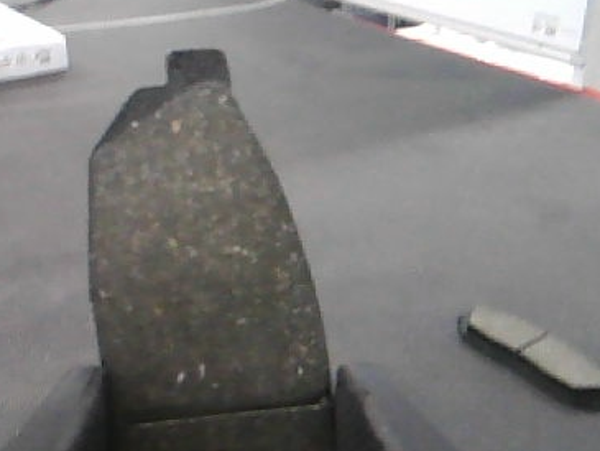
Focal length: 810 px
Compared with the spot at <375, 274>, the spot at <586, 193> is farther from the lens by 15.5cm.
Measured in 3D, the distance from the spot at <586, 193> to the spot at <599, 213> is 4.7cm.
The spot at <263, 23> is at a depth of 145.3cm.
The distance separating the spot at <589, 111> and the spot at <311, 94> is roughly 34.0cm.
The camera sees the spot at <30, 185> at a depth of 78.8cm.
